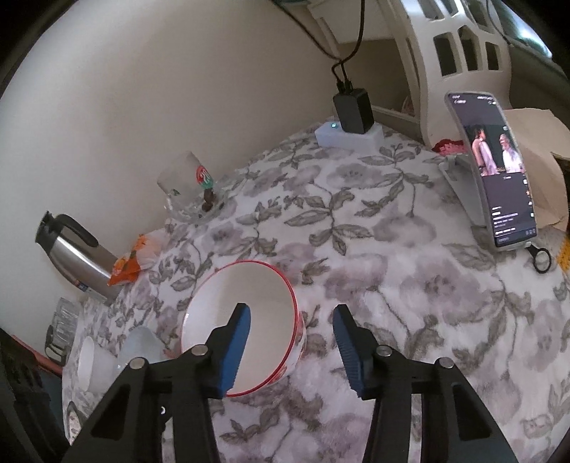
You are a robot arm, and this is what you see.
Prompt: Is the spot at pixel x=386, y=100 or is the spot at pixel x=428, y=159 the farther one from the camera?
Response: The spot at pixel x=386, y=100 is the farther one.

Prompt: Can you tell how far the spot at pixel x=302, y=396 is from the camera (m)? A rough figure will do.
Response: Roughly 0.16 m from the viewpoint.

Prompt: How far would I have to move to get from the spot at pixel x=386, y=100 to the spot at pixel x=278, y=168 in a straight line (m)? A rough figure will do.
Response: Just about 0.36 m.

Prompt: What's the camera's distance to the spot at pixel x=278, y=168 (m)? A rough figure will do.
Response: Depth: 0.38 m.

Prompt: What is the Euclidean distance between the spot at pixel x=435, y=128 and the spot at pixel x=450, y=211 (m)? A rough figure will do.
Response: About 0.15 m.

